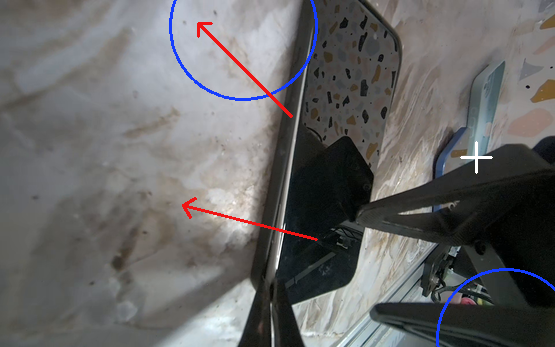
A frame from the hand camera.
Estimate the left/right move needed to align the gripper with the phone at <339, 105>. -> right: 3.7 centimetres
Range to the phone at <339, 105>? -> 10.7 centimetres
